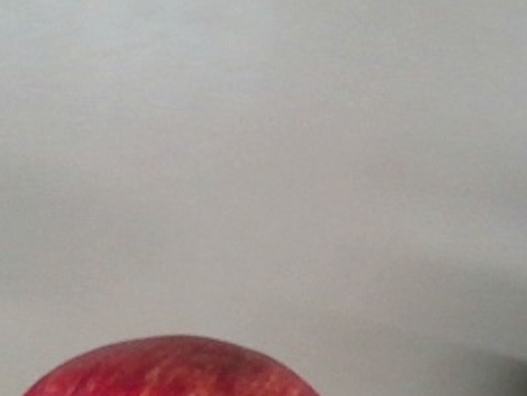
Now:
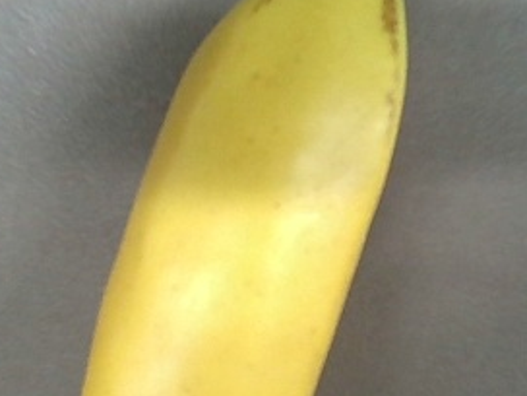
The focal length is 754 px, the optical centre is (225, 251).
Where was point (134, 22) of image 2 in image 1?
[169, 69]
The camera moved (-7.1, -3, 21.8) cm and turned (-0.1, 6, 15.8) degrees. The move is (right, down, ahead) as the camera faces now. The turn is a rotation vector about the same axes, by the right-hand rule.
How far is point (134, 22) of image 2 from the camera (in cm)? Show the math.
Match in image 1: (169, 69)
Lens distortion: small
With the camera's turn undone = (169, 69) rotated by (0.1, -6, -15.8) degrees = (41, 98)
Parallax in x = 41 - 134 = -93 px
Pixels from centre = 41 - 225 = -184 px
Depth = (focal length * move right - pixels from centre * move ahead) / parallax = (754 * (-7.1) - (-184) * 21.8) / (-93) = (-5353.4 - (-4011.2)) / (-93) = -1342.2 / (-93) = 14.4 cm
